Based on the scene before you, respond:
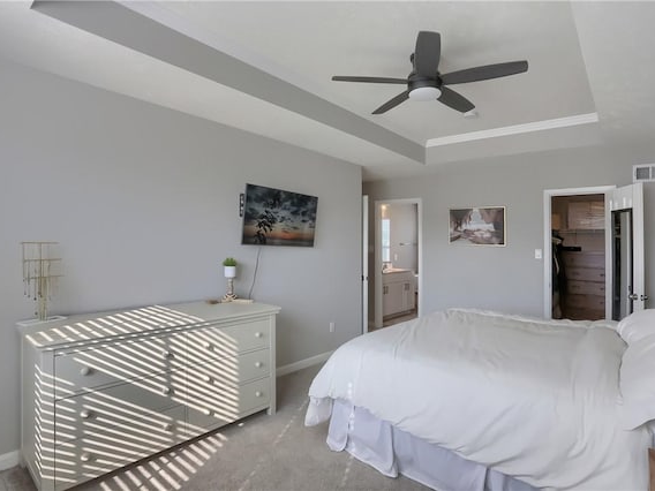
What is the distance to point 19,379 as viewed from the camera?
2.36m

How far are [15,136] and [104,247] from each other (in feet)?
2.71

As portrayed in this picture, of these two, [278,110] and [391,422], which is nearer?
[391,422]

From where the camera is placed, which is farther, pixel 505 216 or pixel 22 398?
pixel 505 216

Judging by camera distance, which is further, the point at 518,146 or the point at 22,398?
the point at 518,146

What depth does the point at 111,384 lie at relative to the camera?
222cm

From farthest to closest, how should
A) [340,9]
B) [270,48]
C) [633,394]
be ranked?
[270,48]
[340,9]
[633,394]

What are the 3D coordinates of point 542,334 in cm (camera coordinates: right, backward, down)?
(150, -260, 62)

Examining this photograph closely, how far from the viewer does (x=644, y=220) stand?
383cm

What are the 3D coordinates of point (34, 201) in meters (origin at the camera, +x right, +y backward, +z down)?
(-1.82, -2.40, -0.28)

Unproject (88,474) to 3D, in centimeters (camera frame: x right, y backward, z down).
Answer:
(-131, -212, 126)

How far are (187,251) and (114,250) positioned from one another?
0.57 meters

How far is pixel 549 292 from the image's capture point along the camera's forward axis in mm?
4535

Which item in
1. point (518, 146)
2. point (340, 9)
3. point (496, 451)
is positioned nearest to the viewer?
point (496, 451)

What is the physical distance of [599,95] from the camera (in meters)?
2.60

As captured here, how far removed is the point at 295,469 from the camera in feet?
7.62

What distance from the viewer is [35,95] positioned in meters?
2.39

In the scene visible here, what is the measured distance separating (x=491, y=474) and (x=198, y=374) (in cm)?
187

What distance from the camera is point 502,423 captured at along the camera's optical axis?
1777 mm

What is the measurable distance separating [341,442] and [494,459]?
1055mm

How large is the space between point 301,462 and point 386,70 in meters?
2.80

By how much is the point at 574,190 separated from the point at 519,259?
1.03 meters

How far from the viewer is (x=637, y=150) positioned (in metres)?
3.95
